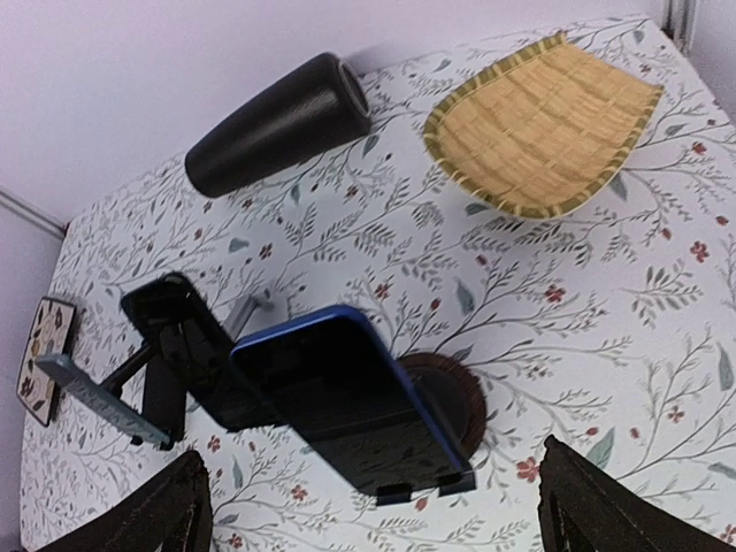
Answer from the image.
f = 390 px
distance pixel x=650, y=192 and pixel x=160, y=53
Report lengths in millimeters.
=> 558 millimeters
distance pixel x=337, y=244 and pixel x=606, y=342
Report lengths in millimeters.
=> 244 millimeters
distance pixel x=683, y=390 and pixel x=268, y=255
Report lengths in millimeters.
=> 385 millimeters
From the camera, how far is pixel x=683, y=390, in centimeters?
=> 20.0 centimeters
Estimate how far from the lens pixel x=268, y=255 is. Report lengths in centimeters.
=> 39.3 centimeters
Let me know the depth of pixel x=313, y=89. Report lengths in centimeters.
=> 33.7 centimeters
